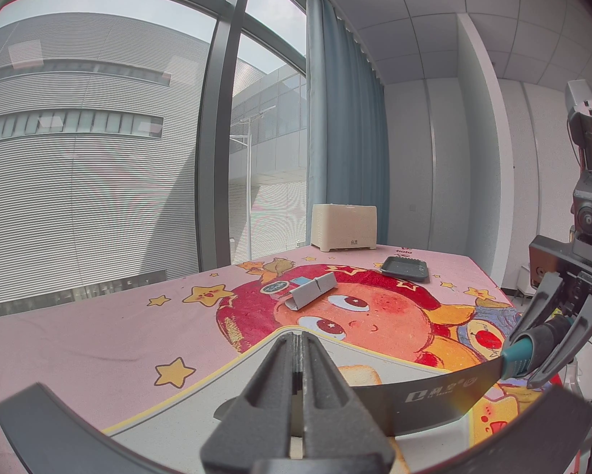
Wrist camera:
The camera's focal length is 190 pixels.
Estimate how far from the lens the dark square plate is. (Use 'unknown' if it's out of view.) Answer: 0.441 meters
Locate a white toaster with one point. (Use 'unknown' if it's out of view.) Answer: (343,226)
